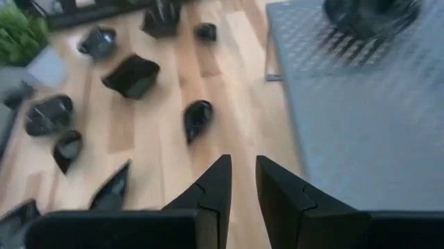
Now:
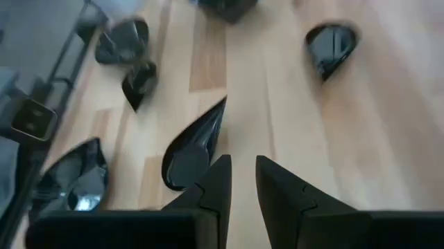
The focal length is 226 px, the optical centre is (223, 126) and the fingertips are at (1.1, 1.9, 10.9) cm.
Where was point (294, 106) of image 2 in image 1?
[176, 160]
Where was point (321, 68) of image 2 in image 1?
[192, 131]
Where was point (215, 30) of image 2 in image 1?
[127, 103]
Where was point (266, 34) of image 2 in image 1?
[161, 107]
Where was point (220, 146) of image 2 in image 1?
[129, 192]
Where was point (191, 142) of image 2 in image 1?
[108, 191]
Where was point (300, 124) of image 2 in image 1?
[179, 172]
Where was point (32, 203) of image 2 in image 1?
out of view
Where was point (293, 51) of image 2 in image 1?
[177, 120]
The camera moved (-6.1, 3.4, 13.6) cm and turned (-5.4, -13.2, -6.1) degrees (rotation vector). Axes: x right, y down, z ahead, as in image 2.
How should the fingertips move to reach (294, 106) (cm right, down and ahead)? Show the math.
In image 1: (176, 160)
Lens distortion: small
Without the rotation = (176, 160) rotated by (5.4, 13.2, 6.1) degrees = (227, 136)
Parallax in x = 227 - 294 = -67 px
Pixels from centre = 227 - 223 = 4 px
Depth = (focal length * move right - pixels from centre * move ahead) / parallax = (226 * (-6.1) - 4 * 13.6) / (-67) = (-1378.6 - 54.4) / (-67) = -1433 / (-67) = 21.4 cm
Right of the camera = (x - centre x) * depth / focal length = (294 - 223) * 21.4 / 226 = 6.7 cm
Down from the camera = (y - centre y) * depth / focal length = (106 - 126) * 21.4 / 226 = -1.9 cm
From the fingertips = (right, down, depth) - fingertips = (6.7, -1.9, 21.4) - (1.1, 1.9, 10.9) = (5.6, -3.8, 10.5) cm
Would the fingertips close on that exact spot? no
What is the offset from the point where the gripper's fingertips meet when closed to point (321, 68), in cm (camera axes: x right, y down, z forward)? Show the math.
In image 1: (192, 131)
Lens distortion: small
Without the rotation = (192, 131) rotated by (5.4, 13.2, 6.1) degrees = (245, 109)
Parallax in x = 245 - 321 = -76 px
Pixels from centre = 245 - 223 = 22 px
Depth = (focal length * move right - pixels from centre * move ahead) / parallax = (226 * (-6.1) - 22 * 13.6) / (-76) = (-1378.6 - 299.2) / (-76) = -1677.8 / (-76) = 22.1 cm
Right of the camera = (x - centre x) * depth / focal length = (321 - 223) * 22.1 / 226 = 9.6 cm
Down from the camera = (y - centre y) * depth / focal length = (68 - 126) * 22.1 / 226 = -5.7 cm
From the fingertips = (right, down, depth) - fingertips = (9.6, -5.7, 22.1) - (1.1, 1.9, 10.9) = (8.5, -7.6, 11.2) cm
Would the fingertips close on that exact spot? no
